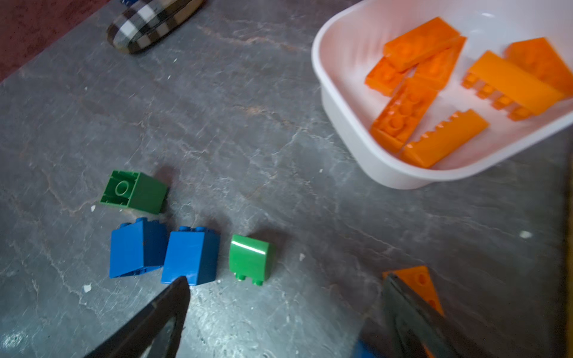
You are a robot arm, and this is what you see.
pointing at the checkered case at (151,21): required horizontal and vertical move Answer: To face the checkered case head-on, the hand should translate 18.3 centimeters left and 14.0 centimeters up.
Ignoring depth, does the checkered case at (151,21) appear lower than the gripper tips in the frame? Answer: No.
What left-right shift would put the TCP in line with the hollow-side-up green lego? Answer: With respect to the gripper tips, the lateral displacement of the hollow-side-up green lego is 13.3 centimeters left.
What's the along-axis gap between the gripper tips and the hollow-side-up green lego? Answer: Projected onto the approach axis, the distance from the fingertips to the hollow-side-up green lego comes to 9.5 centimeters.
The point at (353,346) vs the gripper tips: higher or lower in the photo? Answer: In the photo, the point at (353,346) appears lower than the gripper tips.
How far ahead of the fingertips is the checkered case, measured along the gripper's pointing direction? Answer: The forward offset of the checkered case from the gripper's fingertips along the gripper's axis is 28.8 centimeters.
